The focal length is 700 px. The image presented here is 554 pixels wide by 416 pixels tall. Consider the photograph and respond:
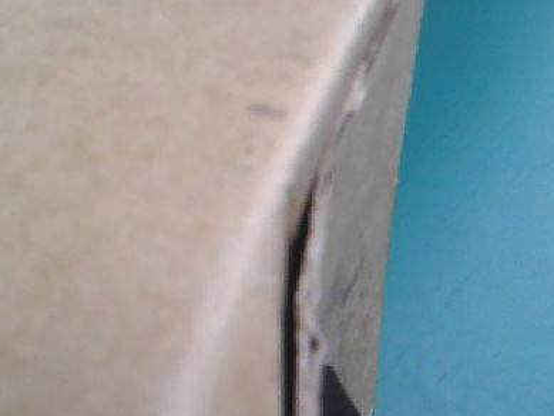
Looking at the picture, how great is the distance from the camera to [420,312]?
0.284m

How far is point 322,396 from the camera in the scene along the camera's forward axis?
4.02 inches

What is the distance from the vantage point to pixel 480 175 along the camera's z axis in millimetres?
327

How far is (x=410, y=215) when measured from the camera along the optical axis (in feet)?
1.029

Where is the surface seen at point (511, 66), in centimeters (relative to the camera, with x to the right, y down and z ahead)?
(12.2, -7.4, 37.1)

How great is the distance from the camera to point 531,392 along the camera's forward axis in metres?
0.264

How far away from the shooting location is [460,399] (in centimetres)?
26.2

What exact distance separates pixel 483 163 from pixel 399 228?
5.7cm

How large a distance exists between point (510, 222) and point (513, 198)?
0.014 metres

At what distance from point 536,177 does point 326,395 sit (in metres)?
0.254

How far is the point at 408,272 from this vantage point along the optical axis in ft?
0.969

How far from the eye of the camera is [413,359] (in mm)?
272

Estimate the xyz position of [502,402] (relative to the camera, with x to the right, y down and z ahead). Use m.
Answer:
(0.084, 0.072, 0.262)

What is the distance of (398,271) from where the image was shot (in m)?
0.296

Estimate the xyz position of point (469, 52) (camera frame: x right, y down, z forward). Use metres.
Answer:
(0.102, -0.083, 0.378)

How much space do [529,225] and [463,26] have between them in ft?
0.442

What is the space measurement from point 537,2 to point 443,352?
9.04 inches

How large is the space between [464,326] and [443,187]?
7.1 centimetres
